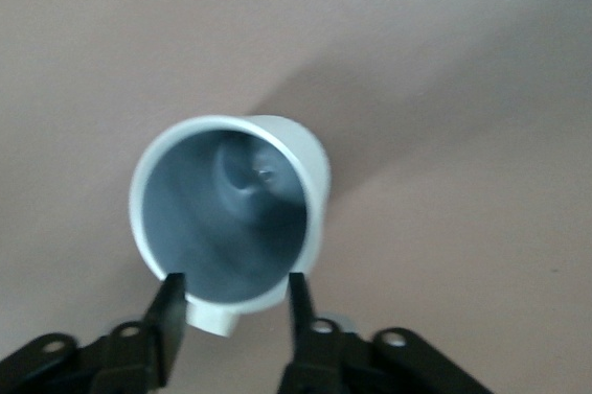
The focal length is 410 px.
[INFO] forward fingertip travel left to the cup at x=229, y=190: 3.1in
